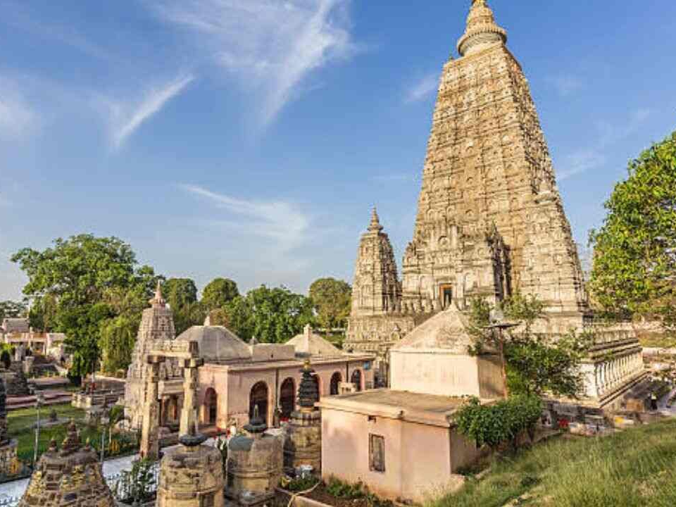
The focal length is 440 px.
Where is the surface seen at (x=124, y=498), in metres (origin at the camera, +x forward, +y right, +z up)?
(12.35, -6.20, -7.09)

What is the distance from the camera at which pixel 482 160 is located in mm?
36904

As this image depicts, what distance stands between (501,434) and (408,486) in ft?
8.75

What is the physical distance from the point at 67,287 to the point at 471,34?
5098 cm

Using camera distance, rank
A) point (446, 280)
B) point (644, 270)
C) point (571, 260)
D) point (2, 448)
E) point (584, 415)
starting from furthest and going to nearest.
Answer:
point (446, 280) > point (571, 260) > point (584, 415) > point (2, 448) > point (644, 270)

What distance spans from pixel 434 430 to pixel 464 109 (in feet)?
113

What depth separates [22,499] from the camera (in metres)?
7.65

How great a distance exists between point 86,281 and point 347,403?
47.5 m

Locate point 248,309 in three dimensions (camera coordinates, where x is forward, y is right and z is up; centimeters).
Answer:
(4902, -1012, -633)

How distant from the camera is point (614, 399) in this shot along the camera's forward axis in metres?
24.5

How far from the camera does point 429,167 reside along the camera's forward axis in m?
39.6

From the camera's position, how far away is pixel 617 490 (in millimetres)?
6555

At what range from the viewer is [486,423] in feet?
34.2

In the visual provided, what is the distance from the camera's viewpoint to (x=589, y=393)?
74.6ft

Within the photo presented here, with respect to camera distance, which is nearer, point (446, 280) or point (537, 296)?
point (537, 296)

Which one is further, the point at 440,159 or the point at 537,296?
the point at 440,159

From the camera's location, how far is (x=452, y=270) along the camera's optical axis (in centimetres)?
3459

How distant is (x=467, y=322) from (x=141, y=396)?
14905 mm

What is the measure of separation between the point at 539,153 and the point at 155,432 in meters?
35.0

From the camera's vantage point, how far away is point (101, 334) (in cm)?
3458

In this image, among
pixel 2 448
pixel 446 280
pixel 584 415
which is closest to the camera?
pixel 2 448

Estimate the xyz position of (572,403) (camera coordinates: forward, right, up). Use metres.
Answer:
(22.31, 11.45, -7.34)
